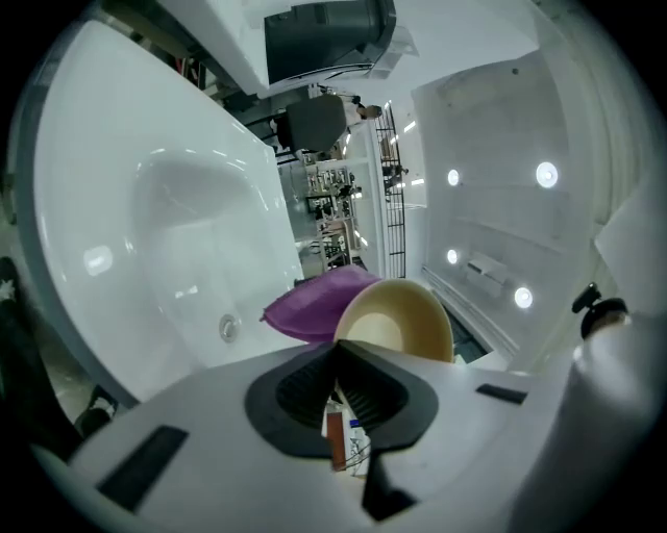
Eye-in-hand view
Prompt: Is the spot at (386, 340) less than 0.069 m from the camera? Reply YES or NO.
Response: NO

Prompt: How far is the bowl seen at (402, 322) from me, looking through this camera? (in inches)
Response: 5.8 in

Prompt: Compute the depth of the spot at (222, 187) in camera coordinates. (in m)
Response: 0.164 m

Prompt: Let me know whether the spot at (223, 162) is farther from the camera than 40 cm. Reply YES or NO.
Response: NO

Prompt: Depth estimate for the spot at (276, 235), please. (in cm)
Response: 31.4 cm

